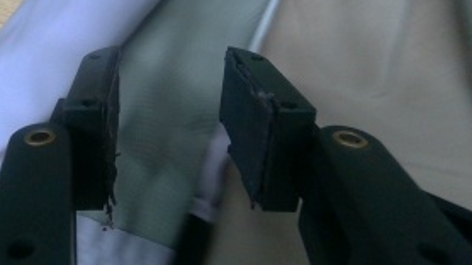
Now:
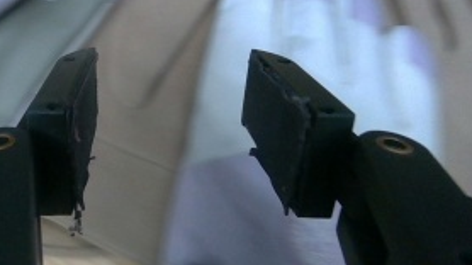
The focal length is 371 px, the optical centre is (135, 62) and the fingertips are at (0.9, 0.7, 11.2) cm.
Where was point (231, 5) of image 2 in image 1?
out of view
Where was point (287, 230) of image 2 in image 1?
out of view
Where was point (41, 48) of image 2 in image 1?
[227, 32]
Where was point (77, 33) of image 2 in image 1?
[264, 6]
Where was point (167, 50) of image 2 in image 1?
[394, 9]
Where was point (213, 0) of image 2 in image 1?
out of view
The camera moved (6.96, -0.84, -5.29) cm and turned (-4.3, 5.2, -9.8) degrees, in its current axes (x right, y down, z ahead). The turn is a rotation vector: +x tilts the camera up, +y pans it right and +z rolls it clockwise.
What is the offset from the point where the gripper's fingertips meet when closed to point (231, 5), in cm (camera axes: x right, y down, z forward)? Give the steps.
Same point in image 1: out of view, so can't triangulate
Depth by eye ≈ 18.8 cm
Right of the camera = (x - centre x) * depth / focal length = (231 - 135) * 18.8 / 371 = 4.9 cm
Down from the camera = (y - centre y) * depth / focal length = (5 - 62) * 18.8 / 371 = -2.9 cm
Offset = (right, down, depth) - fingertips = (4.9, -2.9, 18.8) - (0.9, 0.7, 11.2) = (4.0, -3.6, 7.6) cm
Would closing now pinch that exact spot? no
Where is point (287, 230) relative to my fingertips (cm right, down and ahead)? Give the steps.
Same point in image 1: out of view, so can't triangulate
Depth by eye ≈ 13.6 cm
Right of the camera = (x - centre x) * depth / focal length = (287 - 135) * 13.6 / 371 = 5.6 cm
Down from the camera = (y - centre y) * depth / focal length = (230 - 62) * 13.6 / 371 = 6.2 cm
Offset = (right, down, depth) - fingertips = (5.6, 6.2, 13.6) - (0.9, 0.7, 11.2) = (4.7, 5.5, 2.4) cm
Would closing now pinch that exact spot? no
